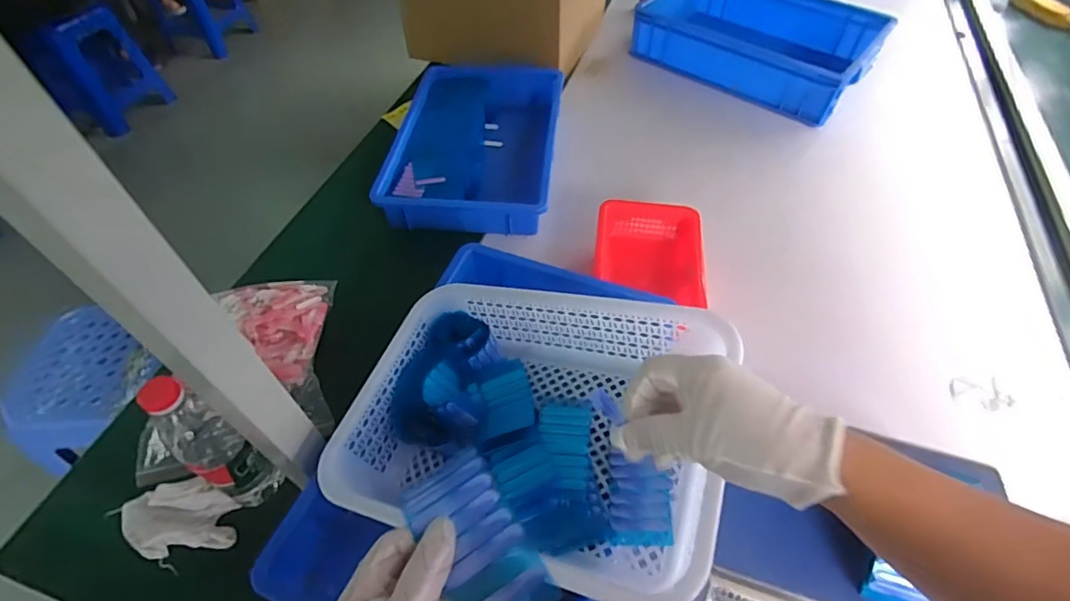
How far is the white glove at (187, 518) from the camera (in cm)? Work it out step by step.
Endpoints: (120, 526), (240, 507)
Physical span ~ 13.8 cm
Span in pixels = sqrt((240 - 120)**2 + (526 - 507)**2) = 121 px
Focal length ~ 520 px
Distance = focal length * physical span / span in pixels = 520 * 13.8 / 121 = 59.3 cm
